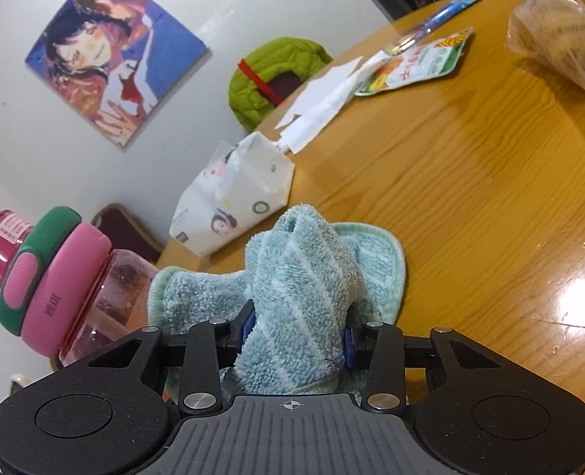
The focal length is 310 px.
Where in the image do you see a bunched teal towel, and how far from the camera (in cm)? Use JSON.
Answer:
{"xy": [301, 286], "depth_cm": 10.4}

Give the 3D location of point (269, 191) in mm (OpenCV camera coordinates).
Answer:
(-24, -48, 317)

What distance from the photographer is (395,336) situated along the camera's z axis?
0.085m

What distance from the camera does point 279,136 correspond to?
20.40 inches

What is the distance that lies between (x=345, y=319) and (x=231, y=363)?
0.042 m

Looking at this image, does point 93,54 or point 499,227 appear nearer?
point 499,227

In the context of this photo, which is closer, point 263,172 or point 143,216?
point 263,172

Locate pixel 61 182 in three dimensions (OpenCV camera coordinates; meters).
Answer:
(-1.344, -0.324, 1.423)

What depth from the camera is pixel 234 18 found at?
123.7 centimetres

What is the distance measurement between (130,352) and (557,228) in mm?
178

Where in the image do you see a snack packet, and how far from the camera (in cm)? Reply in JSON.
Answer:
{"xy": [418, 65], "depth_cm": 29.6}

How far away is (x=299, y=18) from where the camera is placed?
4.250 ft

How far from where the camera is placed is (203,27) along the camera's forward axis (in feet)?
4.037

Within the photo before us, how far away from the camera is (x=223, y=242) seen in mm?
368

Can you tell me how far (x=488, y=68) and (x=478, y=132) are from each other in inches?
3.74

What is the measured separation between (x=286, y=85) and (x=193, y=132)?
1.770 feet

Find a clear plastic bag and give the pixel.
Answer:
(568, 40)

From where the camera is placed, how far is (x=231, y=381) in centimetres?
8.9

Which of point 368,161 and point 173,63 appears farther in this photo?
point 173,63

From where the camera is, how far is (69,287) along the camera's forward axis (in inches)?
4.86
